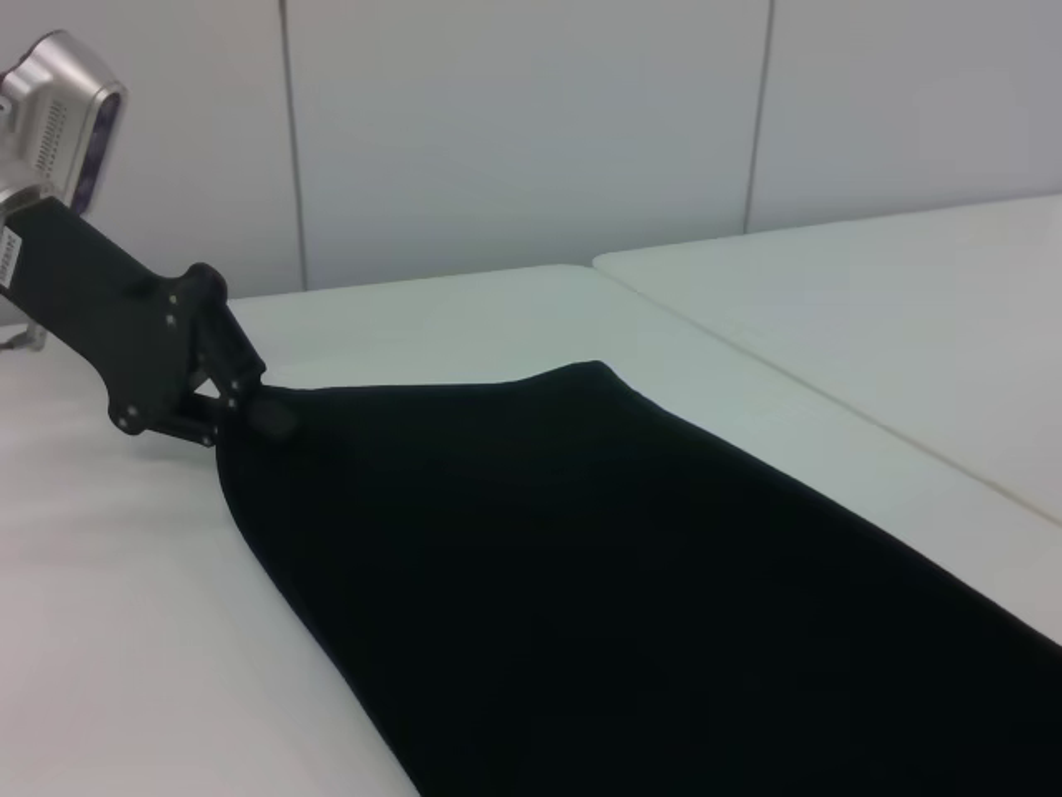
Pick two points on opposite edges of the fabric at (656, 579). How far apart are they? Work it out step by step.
Real span ≈ 26.4 cm
Endpoints: (275, 582), (954, 578)
Apparent span = sqrt((954 - 275)^2 + (582 - 578)^2) = 679 px
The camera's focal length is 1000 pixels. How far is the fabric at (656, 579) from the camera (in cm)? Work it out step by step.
Depth = focal length * real span / apparent span = 1000 * 26.4 / 679 = 38.9 cm
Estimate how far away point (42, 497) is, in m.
0.446
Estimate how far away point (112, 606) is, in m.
0.371
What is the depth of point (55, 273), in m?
0.427
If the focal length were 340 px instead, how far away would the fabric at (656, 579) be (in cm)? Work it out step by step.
Depth = focal length * real span / apparent span = 340 * 26.4 / 679 = 13.2 cm
